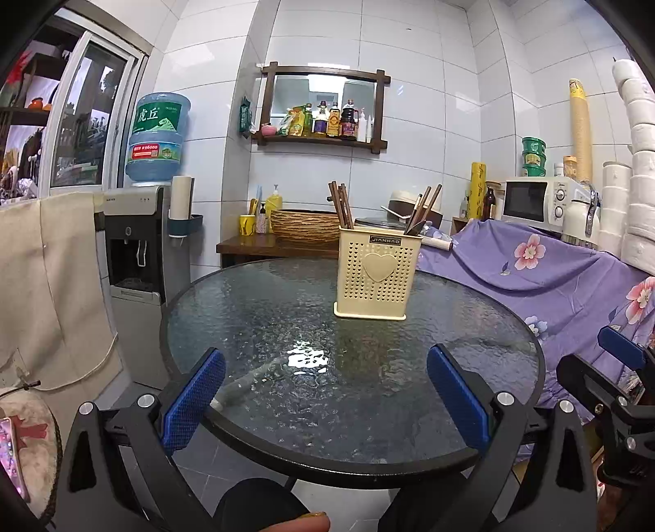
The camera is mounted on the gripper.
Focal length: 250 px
pixel (255,67) compared to pixel (196,120), nearer - pixel (196,120)
the cream perforated utensil holder at (377,278) depth - 0.420 m
lens-to-pixel (177,210) distance - 0.800 m
pixel (447,473) z distance from camera - 0.151 m
